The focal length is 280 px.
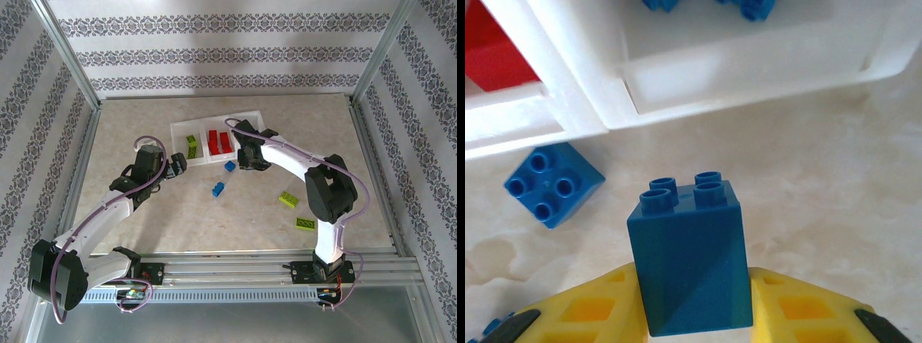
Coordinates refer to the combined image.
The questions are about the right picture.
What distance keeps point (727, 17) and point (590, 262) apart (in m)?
0.147

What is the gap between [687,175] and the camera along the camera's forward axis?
0.148 meters

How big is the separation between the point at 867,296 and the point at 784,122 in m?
0.107

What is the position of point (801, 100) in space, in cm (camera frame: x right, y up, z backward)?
(5.4, 3.7, -14.1)

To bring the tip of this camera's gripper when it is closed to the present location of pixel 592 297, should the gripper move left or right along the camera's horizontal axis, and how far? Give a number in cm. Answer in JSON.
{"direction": "left", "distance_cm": 2.6}

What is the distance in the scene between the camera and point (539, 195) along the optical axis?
131 mm

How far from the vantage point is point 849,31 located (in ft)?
0.311

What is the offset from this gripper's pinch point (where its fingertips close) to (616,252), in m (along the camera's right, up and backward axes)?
(-0.043, -0.008, -0.062)

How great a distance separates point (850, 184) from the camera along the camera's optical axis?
14.5 centimetres

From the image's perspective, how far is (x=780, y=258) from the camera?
0.499 ft

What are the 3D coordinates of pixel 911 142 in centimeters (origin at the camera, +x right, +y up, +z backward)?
(11.1, 1.7, -14.1)

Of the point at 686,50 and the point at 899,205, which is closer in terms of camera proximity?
the point at 686,50

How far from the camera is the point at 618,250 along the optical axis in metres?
0.155

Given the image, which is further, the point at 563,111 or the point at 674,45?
the point at 674,45

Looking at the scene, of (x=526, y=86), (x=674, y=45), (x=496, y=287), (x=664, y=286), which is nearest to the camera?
(x=664, y=286)

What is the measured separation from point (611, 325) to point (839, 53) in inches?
4.36

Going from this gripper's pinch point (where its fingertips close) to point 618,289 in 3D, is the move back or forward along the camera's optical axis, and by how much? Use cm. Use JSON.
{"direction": "back", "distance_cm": 2.0}

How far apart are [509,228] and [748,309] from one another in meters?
0.142

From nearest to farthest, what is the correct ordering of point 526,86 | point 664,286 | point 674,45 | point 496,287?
1. point 664,286
2. point 526,86
3. point 674,45
4. point 496,287

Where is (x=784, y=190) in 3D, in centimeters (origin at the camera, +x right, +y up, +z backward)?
(4.7, -0.8, -14.7)

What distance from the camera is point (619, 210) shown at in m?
0.152

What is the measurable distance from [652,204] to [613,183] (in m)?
0.081

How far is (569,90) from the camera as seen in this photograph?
0.096 metres

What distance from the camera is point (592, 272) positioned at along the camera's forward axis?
0.516 ft

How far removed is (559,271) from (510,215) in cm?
4.1

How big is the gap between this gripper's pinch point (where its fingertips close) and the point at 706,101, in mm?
66

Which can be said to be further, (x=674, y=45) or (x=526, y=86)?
(x=674, y=45)
